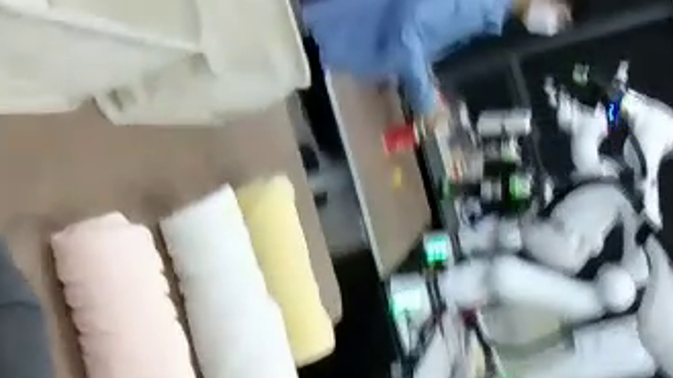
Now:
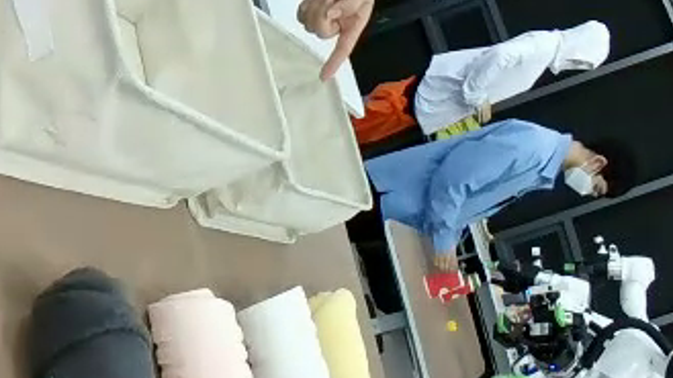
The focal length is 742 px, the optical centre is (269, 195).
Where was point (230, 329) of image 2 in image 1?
[147, 262]
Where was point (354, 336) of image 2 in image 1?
[293, 227]
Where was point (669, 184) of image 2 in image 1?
[619, 29]
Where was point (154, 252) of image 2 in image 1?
[55, 167]
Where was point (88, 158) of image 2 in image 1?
out of view
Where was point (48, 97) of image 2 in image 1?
out of view
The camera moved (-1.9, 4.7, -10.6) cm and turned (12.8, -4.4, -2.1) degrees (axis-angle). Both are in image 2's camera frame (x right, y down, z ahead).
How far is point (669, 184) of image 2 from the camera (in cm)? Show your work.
In image 1: (619, 29)
Lens distortion: too large to triangulate
Estimated depth ≈ 365.8 cm
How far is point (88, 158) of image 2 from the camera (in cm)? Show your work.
In image 1: out of view, so can't triangulate
Estimated depth ≈ 52.9 cm
